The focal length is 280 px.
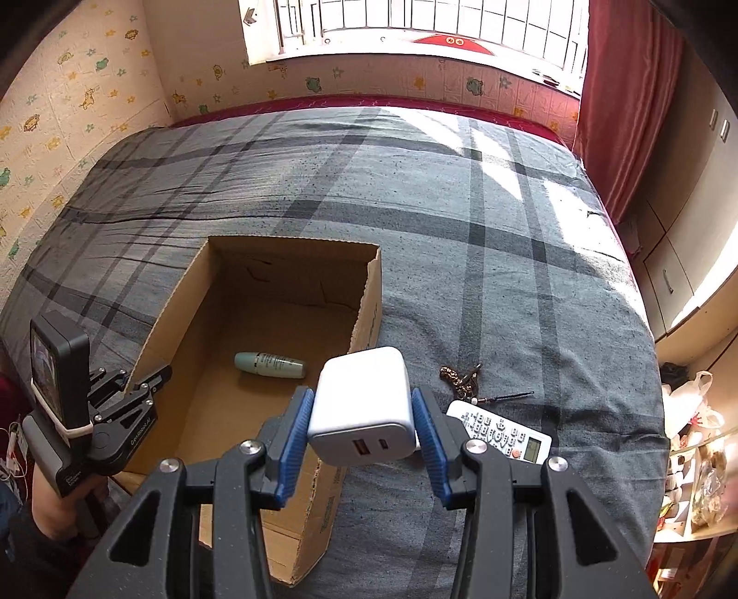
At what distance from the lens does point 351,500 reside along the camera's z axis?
246mm

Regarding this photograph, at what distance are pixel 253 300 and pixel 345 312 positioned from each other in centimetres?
13.3

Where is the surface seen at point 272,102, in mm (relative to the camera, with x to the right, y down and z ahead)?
(-427, -1016, 987)

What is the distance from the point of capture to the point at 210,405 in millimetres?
303

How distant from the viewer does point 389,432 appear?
0.099m

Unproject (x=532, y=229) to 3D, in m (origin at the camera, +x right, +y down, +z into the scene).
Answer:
(0.310, -0.167, 0.436)

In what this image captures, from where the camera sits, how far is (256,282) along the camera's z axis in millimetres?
359

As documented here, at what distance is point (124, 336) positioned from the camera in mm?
361

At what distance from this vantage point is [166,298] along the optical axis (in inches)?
15.72

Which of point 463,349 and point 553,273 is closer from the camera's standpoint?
point 463,349

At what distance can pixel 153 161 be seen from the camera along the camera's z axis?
717 mm

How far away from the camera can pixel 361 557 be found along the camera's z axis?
211 mm

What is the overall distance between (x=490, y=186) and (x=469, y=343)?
372 millimetres

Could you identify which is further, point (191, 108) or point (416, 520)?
point (191, 108)

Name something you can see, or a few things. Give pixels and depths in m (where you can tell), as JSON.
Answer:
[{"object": "thin dark pen-like stick", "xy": [508, 396], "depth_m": 0.288}, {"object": "white remote control", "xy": [503, 433], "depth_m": 0.261}, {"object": "white charger", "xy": [365, 406], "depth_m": 0.106}, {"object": "cardboard box", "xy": [369, 295], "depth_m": 0.243}, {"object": "small brown chain", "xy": [457, 378]}, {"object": "pale green bottle", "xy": [270, 365], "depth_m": 0.305}]

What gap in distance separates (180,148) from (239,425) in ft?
3.290

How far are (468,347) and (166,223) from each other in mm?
666

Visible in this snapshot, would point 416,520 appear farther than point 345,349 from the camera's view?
No
